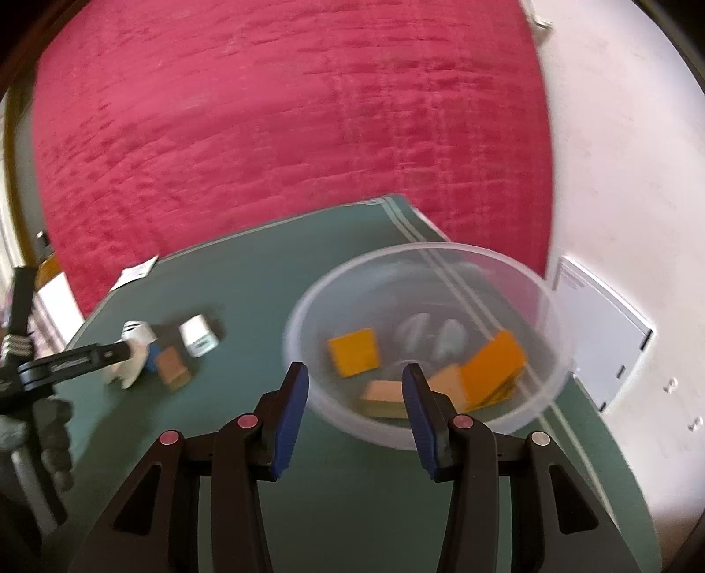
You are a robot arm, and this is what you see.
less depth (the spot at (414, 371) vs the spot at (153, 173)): the spot at (414, 371)
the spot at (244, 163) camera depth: 53 centimeters
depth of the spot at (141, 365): 22 centimeters
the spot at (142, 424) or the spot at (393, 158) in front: the spot at (142, 424)
